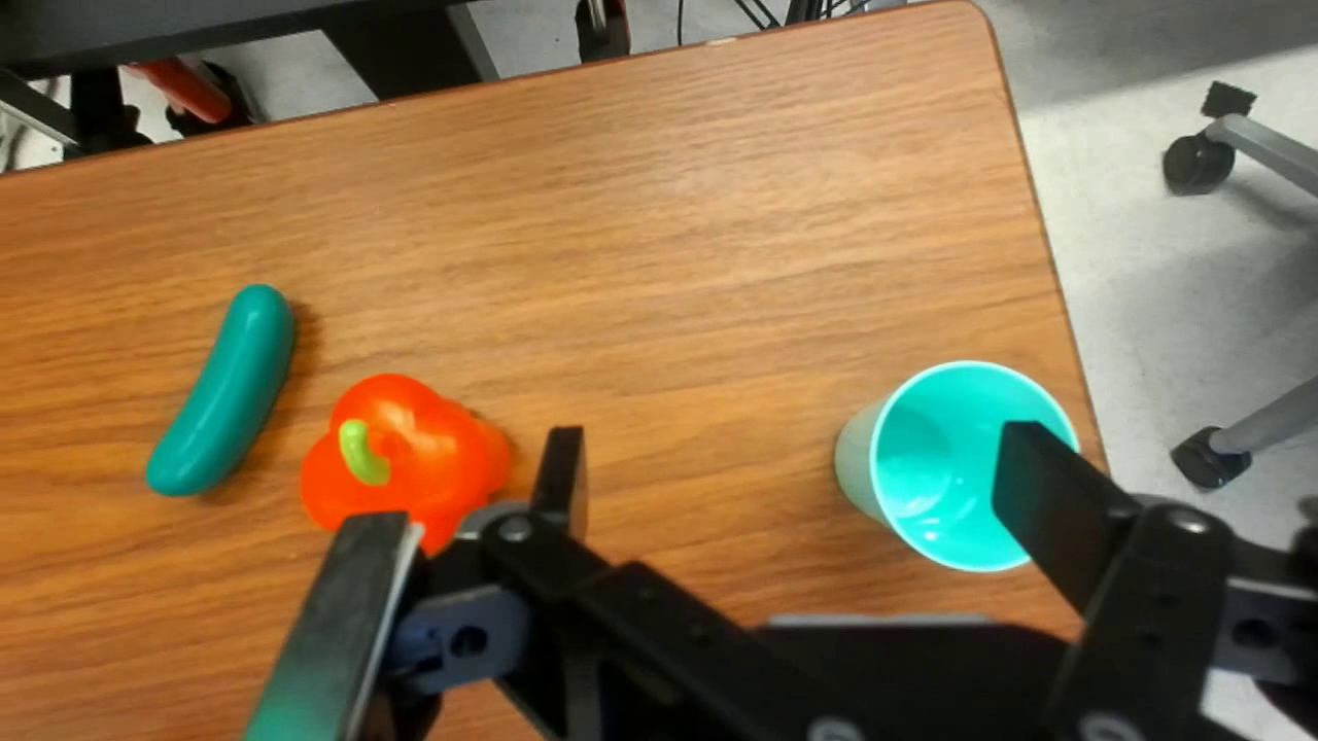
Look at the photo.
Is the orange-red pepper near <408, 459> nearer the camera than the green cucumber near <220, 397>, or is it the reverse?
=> orange-red pepper
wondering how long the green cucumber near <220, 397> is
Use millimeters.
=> 69
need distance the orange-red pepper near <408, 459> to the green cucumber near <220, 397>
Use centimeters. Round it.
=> 8
